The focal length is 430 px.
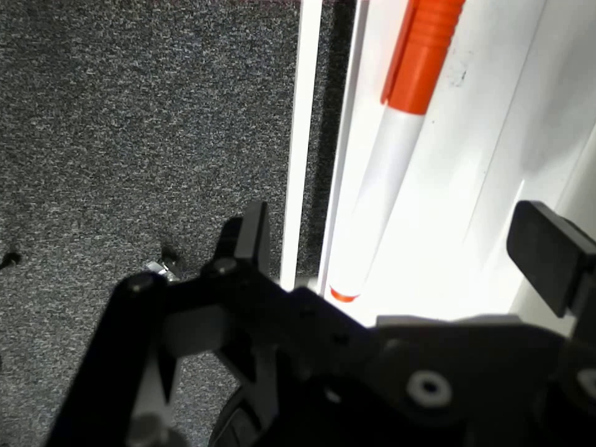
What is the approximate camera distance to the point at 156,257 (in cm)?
95.5

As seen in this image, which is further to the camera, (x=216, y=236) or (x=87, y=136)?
(x=216, y=236)

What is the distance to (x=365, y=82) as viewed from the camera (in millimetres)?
160

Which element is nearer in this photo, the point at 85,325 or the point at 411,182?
the point at 411,182

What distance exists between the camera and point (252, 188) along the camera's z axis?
35.59 inches

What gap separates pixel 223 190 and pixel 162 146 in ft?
0.486

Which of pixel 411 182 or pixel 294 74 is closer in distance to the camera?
pixel 411 182

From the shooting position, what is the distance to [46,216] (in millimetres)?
866

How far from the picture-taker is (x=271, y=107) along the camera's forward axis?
2.693 ft

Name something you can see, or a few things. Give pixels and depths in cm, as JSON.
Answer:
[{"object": "carpet", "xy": [108, 123], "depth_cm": 79.2}]

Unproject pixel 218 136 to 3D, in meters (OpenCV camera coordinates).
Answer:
(-0.153, -0.170, 0.834)

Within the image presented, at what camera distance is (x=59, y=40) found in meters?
0.713

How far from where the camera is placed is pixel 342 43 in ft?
2.513

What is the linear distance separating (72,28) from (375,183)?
28.79 inches

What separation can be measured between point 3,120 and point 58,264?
0.312 m

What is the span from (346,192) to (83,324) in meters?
1.016

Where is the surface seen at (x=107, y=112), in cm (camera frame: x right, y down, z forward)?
(-34.4, -20.1, 78.1)

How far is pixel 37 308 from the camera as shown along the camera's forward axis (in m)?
0.975
